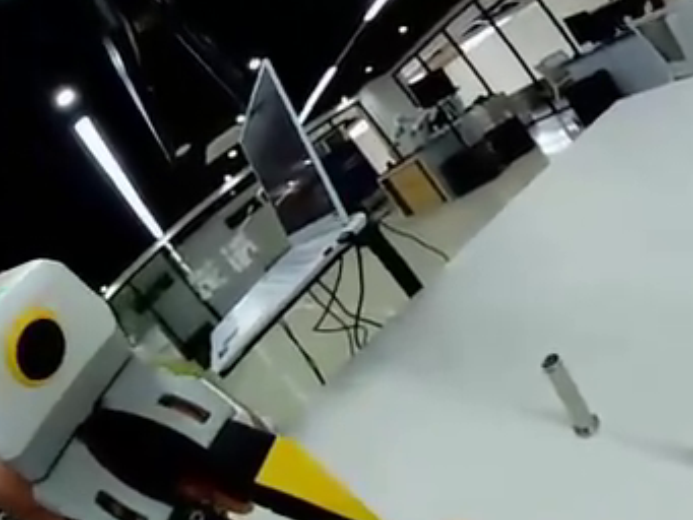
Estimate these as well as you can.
line length the surface at [442, 47] to the surface at [350, 37]:
1.31 m.
line length the surface at [643, 72] to the surface at [669, 431]:
4.49 m.
line length the surface at [51, 263] to the surface at [66, 157]:
4.17 m.
